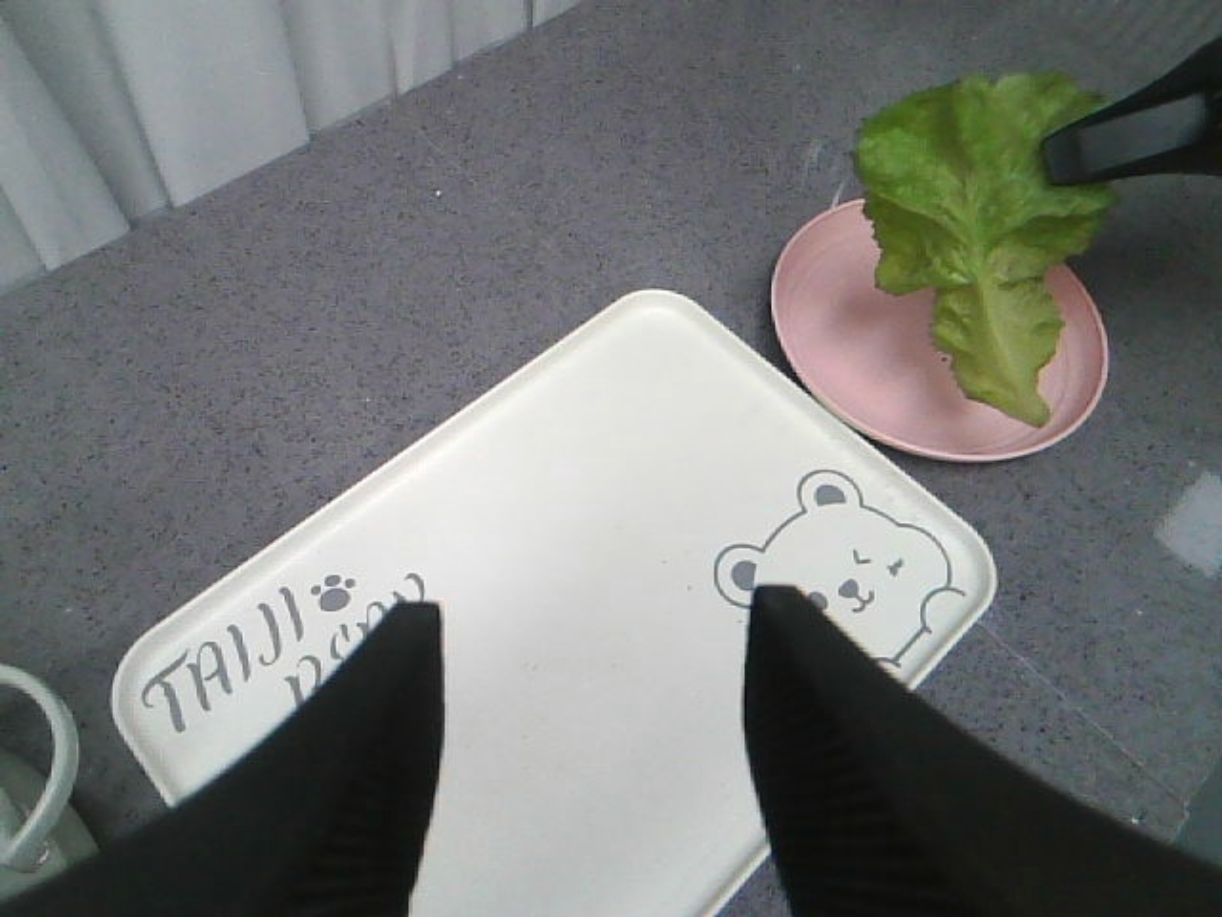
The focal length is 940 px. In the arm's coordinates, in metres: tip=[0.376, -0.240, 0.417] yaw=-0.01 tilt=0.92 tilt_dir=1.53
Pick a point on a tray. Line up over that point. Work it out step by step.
Tray: at (592, 520)
Where the gripper would land: (529, 894)
Offset right in the picture ≈ 0.028 m
Offset up in the picture ≈ 0.176 m
Picture right, in the arm's axes = (cos(yaw), sin(yaw)) = (cos(-0.01), sin(-0.01)) = (1.000, -0.010)
Picture up, in the arm's axes = (-sin(yaw), cos(yaw)) = (0.010, 1.000)
Move = offset right * picture right + offset up * picture up = 0.028 * (1.000, -0.010) + 0.176 * (0.010, 1.000) = (0.030, 0.176) m
Goal = tip + move = (0.376, -0.240) + (0.030, 0.176) = (0.406, -0.064) m
Length of the move = sqrt(0.030^2 + 0.176^2) = 0.179 m
Already lined up (within 0.02 m)? 0.179 >= 0.02, so no
